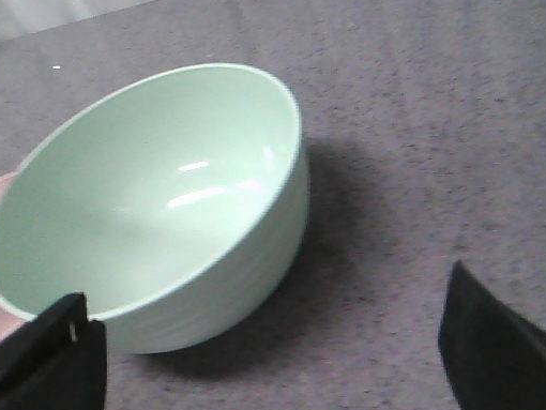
Estimate how far the spot at pixel (512, 120) lies from the spot at pixel (541, 364) in the physical scene.
30.9 centimeters

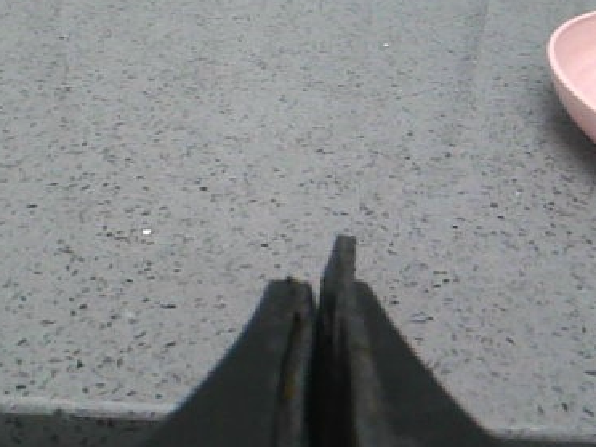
Estimate how far the spot at pixel (587, 314) lies from the spot at pixel (40, 444) in the physical scene.
14.9 centimeters

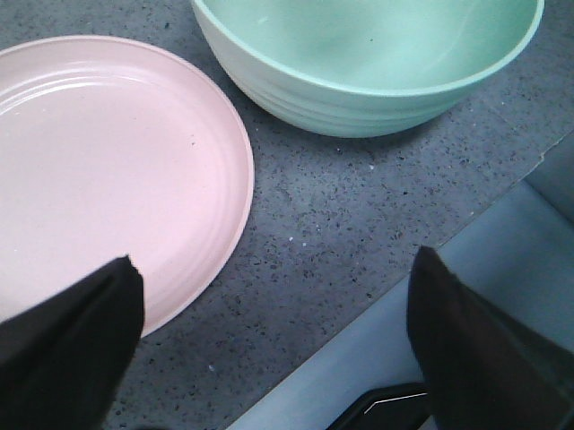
Estimate how far the spot at pixel (505, 52) lies from the spot at pixel (204, 107) in the physical scene.
17.6 centimeters

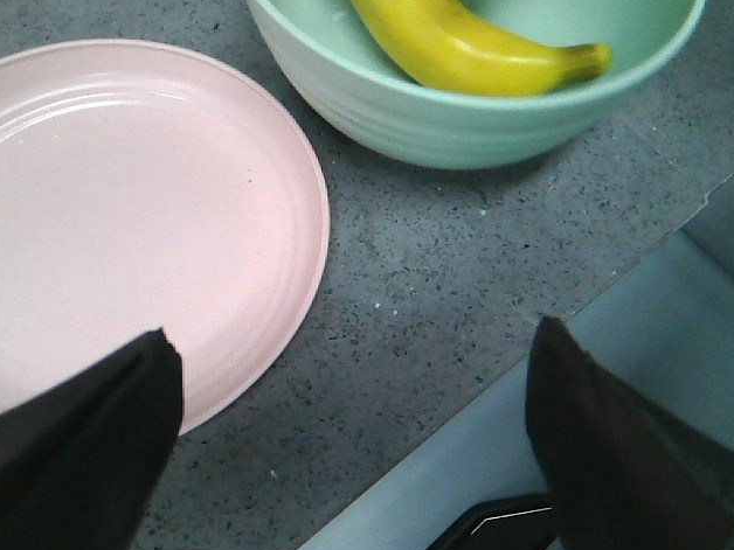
Estimate how far the spot at pixel (118, 26) lies from the spot at pixel (416, 155) in the physical scene.
20.1 centimeters

